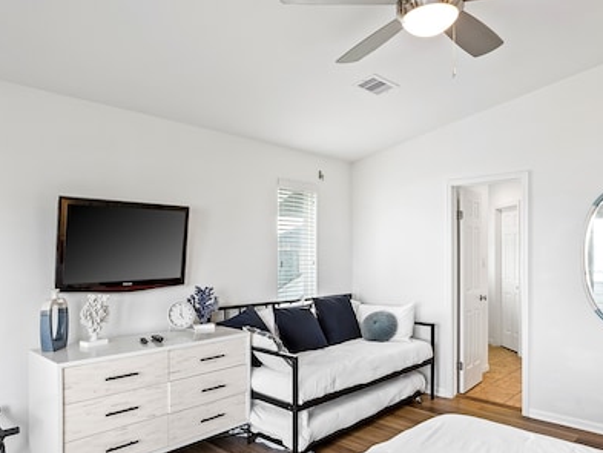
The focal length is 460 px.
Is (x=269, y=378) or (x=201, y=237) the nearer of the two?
(x=269, y=378)

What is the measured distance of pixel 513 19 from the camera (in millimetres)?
2913

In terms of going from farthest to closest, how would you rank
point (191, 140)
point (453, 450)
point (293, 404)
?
1. point (191, 140)
2. point (293, 404)
3. point (453, 450)

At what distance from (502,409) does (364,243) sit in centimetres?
216

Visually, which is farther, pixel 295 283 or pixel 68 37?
pixel 295 283

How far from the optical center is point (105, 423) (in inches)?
98.9

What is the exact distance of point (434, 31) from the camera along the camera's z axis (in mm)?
2049

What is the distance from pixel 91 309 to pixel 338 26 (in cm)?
227

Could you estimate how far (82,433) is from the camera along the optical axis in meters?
2.42

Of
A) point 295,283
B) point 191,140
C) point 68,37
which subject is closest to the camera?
point 68,37

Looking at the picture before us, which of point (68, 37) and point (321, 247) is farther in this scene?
point (321, 247)

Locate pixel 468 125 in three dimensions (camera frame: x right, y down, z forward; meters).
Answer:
(1.58, -0.95, 4.44)

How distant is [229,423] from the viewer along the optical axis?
3.19m

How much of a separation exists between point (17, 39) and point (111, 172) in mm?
1036

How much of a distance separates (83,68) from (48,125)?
0.47 meters

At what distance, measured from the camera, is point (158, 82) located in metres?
3.05

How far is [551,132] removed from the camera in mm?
3951

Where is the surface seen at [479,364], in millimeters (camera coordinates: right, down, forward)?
(1946, 1521, 4978)

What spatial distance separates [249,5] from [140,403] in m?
2.32

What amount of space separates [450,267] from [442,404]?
1298mm

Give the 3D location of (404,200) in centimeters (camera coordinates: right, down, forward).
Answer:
(108, -26, 489)

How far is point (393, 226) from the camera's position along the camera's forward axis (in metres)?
4.97

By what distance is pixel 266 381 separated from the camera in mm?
3251
